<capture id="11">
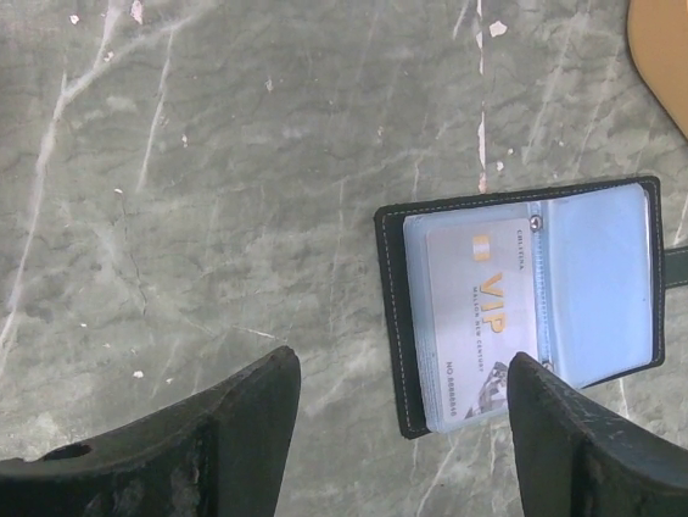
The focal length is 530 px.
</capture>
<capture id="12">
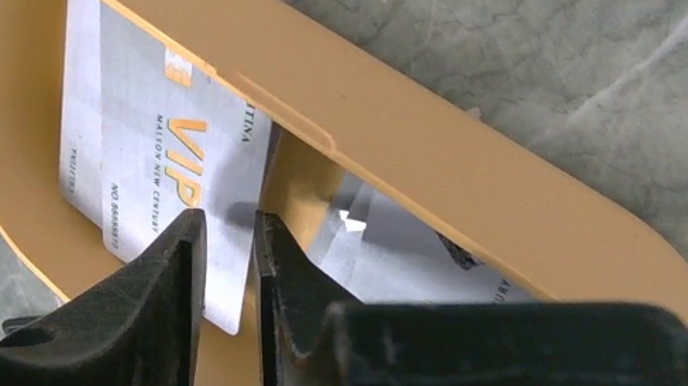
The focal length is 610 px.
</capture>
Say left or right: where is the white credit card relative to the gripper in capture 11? right
